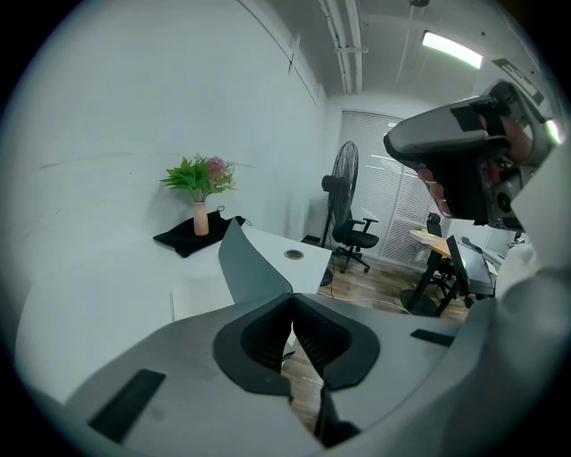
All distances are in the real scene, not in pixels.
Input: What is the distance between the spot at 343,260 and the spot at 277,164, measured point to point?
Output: I get 152.6 cm.
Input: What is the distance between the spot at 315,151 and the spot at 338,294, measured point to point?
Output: I get 184.1 cm.
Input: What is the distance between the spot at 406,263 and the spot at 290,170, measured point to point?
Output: I get 233.0 cm.
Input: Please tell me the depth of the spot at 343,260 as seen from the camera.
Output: It's about 180.9 cm away.
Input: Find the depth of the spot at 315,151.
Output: 175.1 cm, roughly.
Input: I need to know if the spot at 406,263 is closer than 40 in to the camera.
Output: Nope
